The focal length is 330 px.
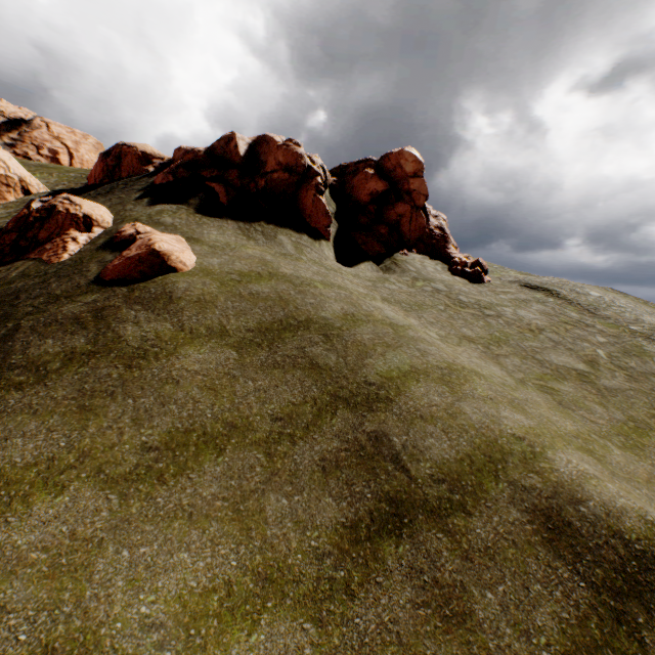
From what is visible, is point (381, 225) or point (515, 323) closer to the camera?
point (515, 323)

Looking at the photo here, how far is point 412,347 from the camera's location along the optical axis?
1211cm

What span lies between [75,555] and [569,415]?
49.5ft

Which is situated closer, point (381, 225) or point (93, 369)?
point (93, 369)

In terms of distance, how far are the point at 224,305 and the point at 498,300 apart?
60.3 feet

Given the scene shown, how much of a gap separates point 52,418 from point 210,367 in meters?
3.64

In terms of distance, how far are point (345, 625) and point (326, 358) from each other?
6.58m

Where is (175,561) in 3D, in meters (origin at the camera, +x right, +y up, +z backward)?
(-2.75, -4.24, -5.93)

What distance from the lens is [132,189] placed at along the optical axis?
21.0m

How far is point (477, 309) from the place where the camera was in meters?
19.8

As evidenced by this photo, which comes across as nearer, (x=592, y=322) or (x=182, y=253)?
(x=182, y=253)

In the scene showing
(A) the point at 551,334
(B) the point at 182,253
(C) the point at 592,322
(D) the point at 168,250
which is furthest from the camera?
(C) the point at 592,322

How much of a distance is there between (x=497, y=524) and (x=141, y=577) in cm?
708

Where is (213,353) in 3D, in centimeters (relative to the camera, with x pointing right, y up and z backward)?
(-347, -79, -995)

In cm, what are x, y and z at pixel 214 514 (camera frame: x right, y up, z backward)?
(-232, -384, -673)

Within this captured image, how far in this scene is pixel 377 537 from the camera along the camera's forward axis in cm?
680

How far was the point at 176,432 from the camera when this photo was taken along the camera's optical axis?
25.9 feet

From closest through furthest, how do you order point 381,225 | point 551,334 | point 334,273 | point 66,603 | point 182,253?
point 66,603 < point 182,253 < point 334,273 < point 551,334 < point 381,225

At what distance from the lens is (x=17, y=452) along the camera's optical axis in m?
6.78

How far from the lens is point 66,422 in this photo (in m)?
7.45

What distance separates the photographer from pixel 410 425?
350 inches

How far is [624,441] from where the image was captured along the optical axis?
1174cm

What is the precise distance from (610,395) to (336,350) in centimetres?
1267
